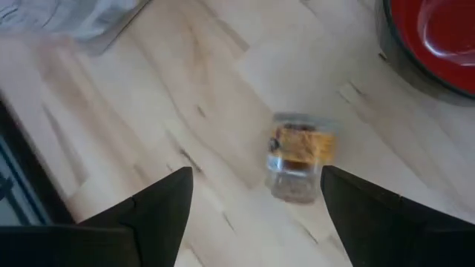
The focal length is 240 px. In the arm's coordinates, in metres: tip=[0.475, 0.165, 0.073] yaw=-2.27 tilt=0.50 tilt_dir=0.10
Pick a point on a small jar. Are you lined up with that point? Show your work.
Small jar: pixel (295, 156)
Where the gripper would land: (291, 159)
Error right in the picture ≈ 0.009 m
Error up in the picture ≈ 0.006 m
Picture right, in the arm's axes = (cos(yaw), sin(yaw)) = (cos(-2.27), sin(-2.27)) = (-0.644, -0.765)
Picture up, in the arm's axes = (-sin(yaw), cos(yaw)) = (0.765, -0.644)
Move = error right · picture right + error up · picture up = 0.009 · (-0.644, -0.765) + 0.006 · (0.765, -0.644) = (-0.001, -0.011) m
New position = tip + move = (0.475, 0.165) + (-0.001, -0.011) = (0.474, 0.154) m
Length of the move = √((-0.001)² + (-0.011)²) = 0.011 m
Lined up (within 0.02 m)? 0.011 < 0.02, so yes
